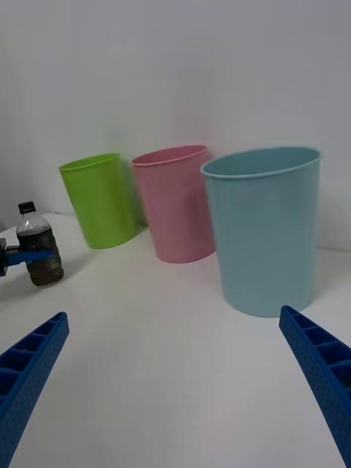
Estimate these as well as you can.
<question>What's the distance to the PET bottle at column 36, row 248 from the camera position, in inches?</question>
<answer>23.0 inches</answer>
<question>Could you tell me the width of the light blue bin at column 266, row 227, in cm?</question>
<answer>13.3 centimetres</answer>
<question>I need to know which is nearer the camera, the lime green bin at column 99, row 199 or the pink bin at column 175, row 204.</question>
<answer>the pink bin</answer>
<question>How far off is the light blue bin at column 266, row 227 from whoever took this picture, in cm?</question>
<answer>34.9 centimetres</answer>
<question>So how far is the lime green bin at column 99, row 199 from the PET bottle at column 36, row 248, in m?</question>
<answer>0.181 metres</answer>
